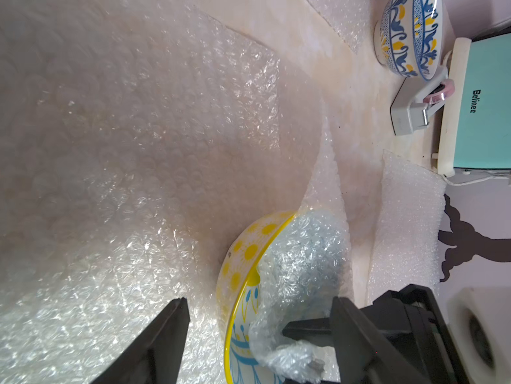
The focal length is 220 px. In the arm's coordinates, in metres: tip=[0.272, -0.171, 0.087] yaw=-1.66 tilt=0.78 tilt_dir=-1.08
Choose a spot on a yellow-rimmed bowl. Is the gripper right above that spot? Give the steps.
Yellow-rimmed bowl: at (246, 251)
Going straight down, the gripper lands at: (190, 262)
Error right in the image: about 0.019 m
Error up in the image: about 0.015 m
Image right, in the arm's axes = (cos(yaw), sin(yaw)) = (cos(-1.66), sin(-1.66)) = (-0.089, -0.996)
Image up, in the arm's axes = (-sin(yaw), cos(yaw)) = (0.996, -0.089)
Move = error right * image right + error up * image up = 0.019 * (-0.089, -0.996) + 0.015 * (0.996, -0.089) = (0.013, -0.020) m
Goal = tip + move = (0.272, -0.171) + (0.013, -0.020) = (0.285, -0.191) m
Length of the move = sqrt(0.013^2 + (-0.020)^2) = 0.024 m
Lined up (within 0.02 m)? 0.024 >= 0.02, so no
